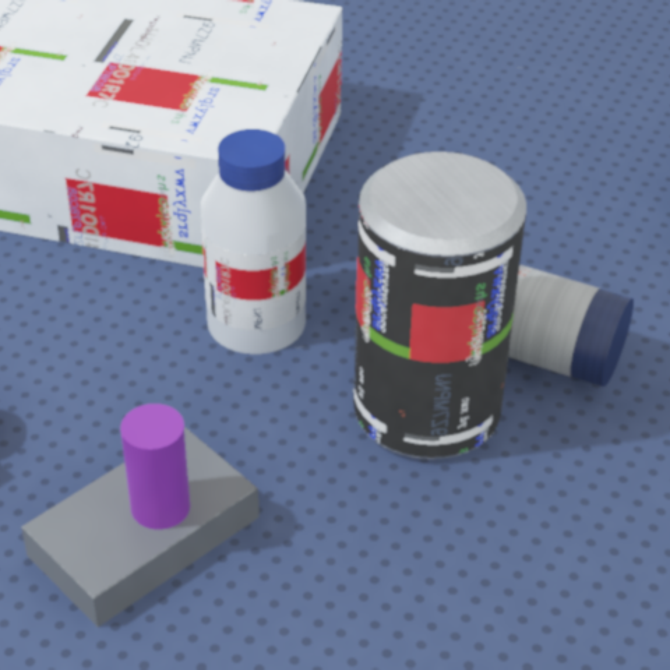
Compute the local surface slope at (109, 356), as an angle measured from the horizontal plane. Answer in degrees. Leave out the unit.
0

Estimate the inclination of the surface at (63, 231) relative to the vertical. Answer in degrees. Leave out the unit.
0

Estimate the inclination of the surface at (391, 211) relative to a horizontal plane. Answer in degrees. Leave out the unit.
0

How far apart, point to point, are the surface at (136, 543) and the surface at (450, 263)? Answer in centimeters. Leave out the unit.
17

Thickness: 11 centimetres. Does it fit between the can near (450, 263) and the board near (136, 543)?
No.

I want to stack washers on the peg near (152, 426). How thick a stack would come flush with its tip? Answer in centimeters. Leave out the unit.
5

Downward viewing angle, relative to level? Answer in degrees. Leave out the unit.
42

